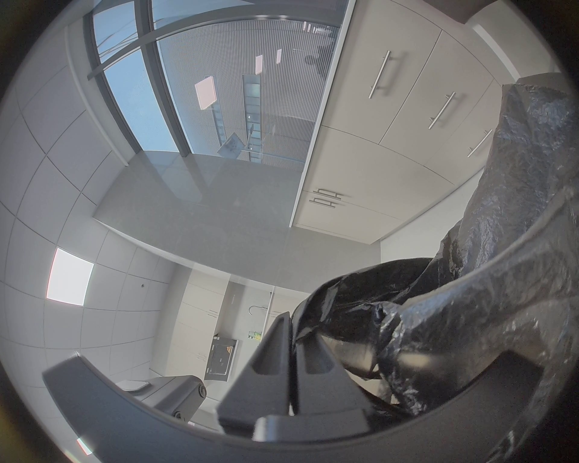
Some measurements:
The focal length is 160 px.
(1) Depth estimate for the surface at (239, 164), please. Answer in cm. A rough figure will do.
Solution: The surface at (239, 164) sits about 138 centimeters away.
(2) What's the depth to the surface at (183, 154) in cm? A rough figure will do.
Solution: About 131 centimeters from the camera.
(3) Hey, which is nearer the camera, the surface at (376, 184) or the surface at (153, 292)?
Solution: Looks like the surface at (376, 184).
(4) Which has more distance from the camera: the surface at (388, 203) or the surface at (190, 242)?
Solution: The surface at (190, 242) is the more distant one.
